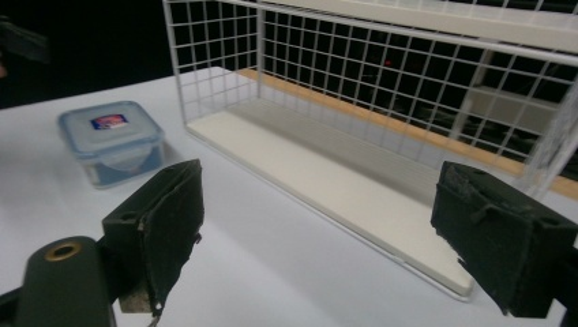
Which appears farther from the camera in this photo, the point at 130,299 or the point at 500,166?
the point at 500,166

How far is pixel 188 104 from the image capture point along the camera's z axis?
522 millimetres

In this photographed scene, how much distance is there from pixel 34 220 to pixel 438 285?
373 mm

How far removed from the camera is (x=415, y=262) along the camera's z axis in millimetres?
254

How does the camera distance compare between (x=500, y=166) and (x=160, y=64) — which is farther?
(x=160, y=64)

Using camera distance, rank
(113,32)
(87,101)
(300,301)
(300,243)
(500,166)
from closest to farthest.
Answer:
(300,301) < (300,243) < (500,166) < (87,101) < (113,32)

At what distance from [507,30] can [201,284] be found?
27.4 cm

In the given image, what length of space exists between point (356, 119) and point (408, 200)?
8.21 inches

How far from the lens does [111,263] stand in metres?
0.066

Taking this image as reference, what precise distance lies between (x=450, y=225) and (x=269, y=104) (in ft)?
1.472

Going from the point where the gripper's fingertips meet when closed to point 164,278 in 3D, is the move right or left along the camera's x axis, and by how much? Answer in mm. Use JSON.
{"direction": "left", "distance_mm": 40}

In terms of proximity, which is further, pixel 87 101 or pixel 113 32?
pixel 113 32

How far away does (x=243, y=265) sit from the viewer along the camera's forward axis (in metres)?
0.255

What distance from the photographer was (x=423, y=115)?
487 mm

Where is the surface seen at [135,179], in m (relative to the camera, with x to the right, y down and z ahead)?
(-0.176, 0.017, 0.342)

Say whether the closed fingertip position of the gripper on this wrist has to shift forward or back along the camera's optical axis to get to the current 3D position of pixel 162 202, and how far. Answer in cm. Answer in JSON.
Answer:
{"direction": "back", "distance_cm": 4.0}

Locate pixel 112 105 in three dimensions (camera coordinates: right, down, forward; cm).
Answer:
(-22.7, -7.6, 38.0)

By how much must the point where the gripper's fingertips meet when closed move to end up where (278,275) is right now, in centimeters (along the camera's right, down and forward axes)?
(-1.7, 8.6, 13.7)

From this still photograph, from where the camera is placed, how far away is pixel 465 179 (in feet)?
0.259

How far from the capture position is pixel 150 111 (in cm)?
49.4

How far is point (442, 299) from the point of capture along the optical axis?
239mm

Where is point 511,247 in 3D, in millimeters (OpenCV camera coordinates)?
(48, 18, 63)

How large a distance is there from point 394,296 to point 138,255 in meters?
0.228

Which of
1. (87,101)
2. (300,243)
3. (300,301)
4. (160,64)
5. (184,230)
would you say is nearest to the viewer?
(184,230)

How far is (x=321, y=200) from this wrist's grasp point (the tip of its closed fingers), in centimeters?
20.2

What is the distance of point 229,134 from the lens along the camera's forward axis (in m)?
0.415

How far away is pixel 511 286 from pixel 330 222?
0.793ft
